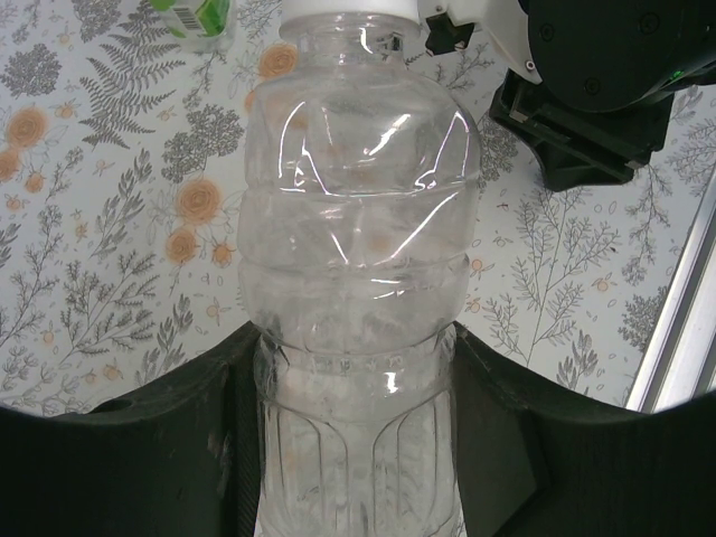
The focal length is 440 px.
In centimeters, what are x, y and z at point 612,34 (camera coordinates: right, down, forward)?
(8.7, -7.9, 14.6)

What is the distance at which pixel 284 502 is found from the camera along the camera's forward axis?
118 millimetres

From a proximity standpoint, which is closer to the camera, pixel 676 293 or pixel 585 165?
pixel 585 165

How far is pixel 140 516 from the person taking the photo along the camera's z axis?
0.064 meters

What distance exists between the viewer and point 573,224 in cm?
34.8

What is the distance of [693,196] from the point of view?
1.124 feet

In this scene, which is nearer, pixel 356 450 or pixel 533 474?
pixel 533 474

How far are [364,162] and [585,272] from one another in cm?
30.1

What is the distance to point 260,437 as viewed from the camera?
11.9 cm

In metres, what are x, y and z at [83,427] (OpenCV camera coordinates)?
(-0.030, 0.017, 0.047)

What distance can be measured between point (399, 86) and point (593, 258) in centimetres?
29.8

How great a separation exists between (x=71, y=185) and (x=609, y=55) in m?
0.430

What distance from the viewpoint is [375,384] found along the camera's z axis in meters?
0.110

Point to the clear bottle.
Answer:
(358, 224)

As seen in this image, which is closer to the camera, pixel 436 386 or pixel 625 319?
pixel 436 386

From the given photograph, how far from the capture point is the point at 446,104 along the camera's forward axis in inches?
4.17

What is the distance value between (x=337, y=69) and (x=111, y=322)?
0.349 m

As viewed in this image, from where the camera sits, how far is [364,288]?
0.105m
